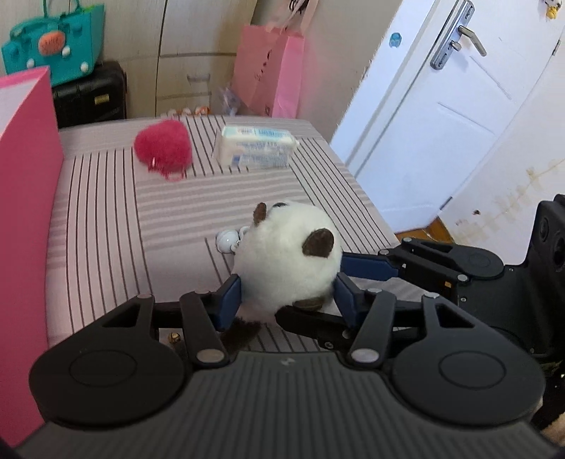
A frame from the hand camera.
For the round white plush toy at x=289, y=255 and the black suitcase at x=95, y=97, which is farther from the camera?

the black suitcase

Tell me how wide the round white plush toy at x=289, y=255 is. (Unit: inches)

approx. 2.4 in

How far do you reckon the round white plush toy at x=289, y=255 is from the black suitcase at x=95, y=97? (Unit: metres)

approx. 0.790 m

